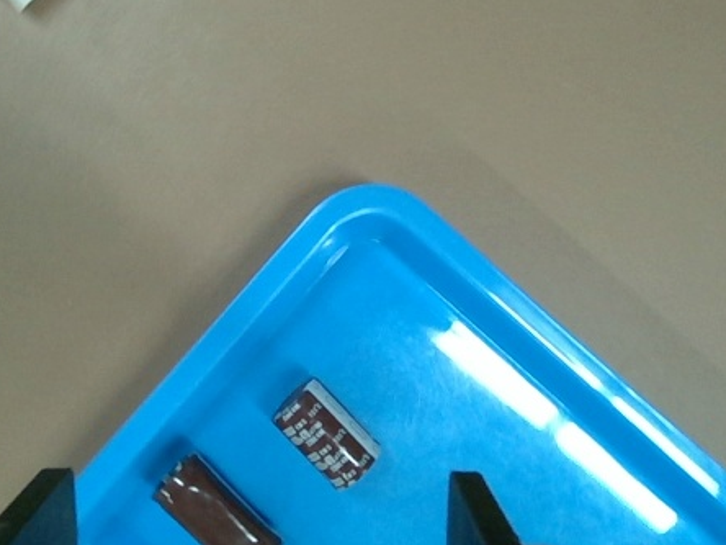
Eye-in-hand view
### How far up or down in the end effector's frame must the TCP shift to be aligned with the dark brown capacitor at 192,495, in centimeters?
5.2 down

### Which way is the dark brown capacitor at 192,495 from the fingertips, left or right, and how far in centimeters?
3.9 left

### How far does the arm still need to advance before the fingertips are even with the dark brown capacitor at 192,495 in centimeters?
11.8

